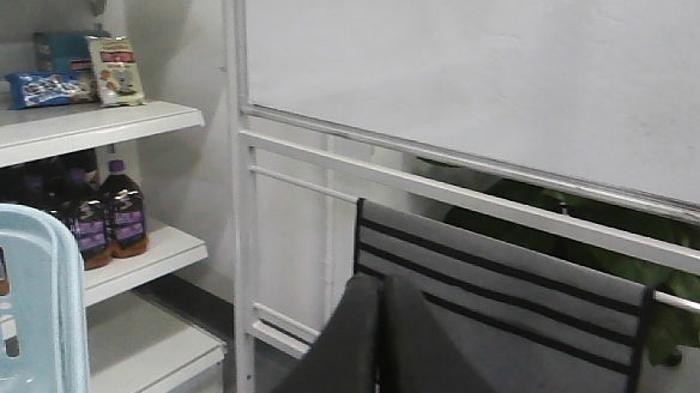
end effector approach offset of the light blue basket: 190mm.
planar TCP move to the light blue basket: Left 199mm; down 175mm.
